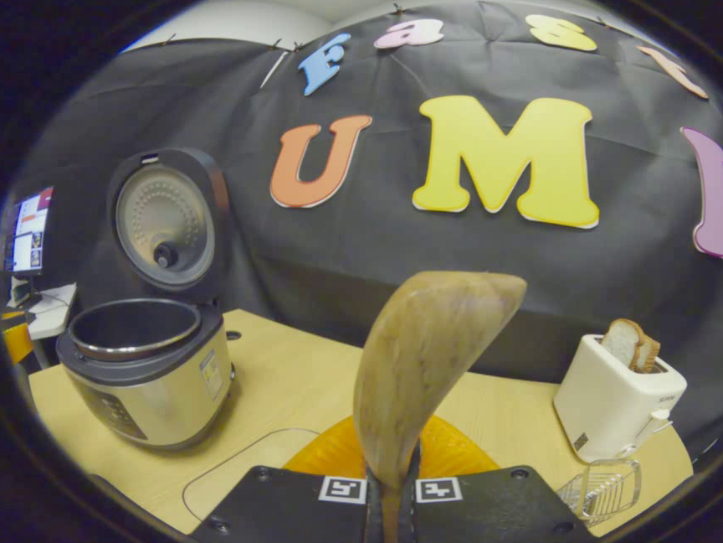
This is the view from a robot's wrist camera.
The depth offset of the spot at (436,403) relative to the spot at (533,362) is -36.3 cm.
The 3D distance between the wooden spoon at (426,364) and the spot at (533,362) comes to 51.9 cm.
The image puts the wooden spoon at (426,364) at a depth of 6.1 cm.
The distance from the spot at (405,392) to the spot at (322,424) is 34.0 cm.
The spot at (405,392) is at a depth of 6.3 cm.
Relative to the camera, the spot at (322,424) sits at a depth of 32.2 cm.
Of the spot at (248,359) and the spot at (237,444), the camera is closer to the spot at (237,444).
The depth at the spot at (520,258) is 42.0 cm.
